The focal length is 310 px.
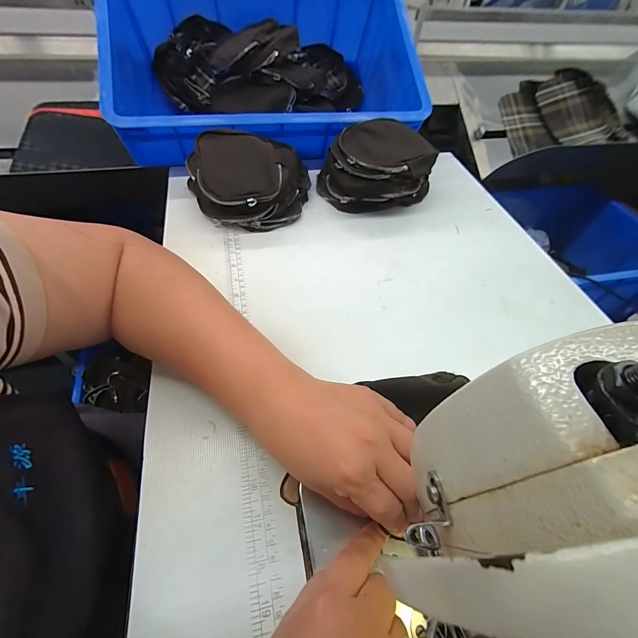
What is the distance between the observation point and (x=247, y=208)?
1.363ft

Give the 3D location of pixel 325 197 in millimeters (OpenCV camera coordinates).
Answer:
(11, -191, 492)

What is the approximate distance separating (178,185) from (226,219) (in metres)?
0.137

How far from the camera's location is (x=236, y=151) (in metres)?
0.446

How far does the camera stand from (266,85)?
551 mm

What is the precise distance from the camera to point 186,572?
0.219 meters

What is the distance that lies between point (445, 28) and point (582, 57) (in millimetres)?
499

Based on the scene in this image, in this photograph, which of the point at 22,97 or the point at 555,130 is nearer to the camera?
the point at 22,97

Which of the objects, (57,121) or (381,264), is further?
(57,121)

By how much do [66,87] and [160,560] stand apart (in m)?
0.914

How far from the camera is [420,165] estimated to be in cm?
45.0

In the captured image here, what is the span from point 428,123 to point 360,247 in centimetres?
61.8

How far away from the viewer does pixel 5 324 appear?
20.2 cm

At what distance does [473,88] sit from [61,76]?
0.973 metres

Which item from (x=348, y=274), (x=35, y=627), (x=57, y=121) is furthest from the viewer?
(x=57, y=121)

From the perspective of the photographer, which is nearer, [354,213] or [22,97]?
[354,213]

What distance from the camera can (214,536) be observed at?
233mm

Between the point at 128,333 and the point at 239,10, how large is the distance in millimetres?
688

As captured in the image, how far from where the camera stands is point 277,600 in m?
0.212

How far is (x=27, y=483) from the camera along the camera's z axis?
0.689ft

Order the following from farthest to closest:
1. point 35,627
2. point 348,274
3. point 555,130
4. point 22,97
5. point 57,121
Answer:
point 555,130 → point 22,97 → point 57,121 → point 348,274 → point 35,627

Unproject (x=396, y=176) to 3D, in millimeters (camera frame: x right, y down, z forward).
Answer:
(109, -201, 442)

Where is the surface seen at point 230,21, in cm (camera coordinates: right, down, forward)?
(-17.5, -58.6, 61.5)
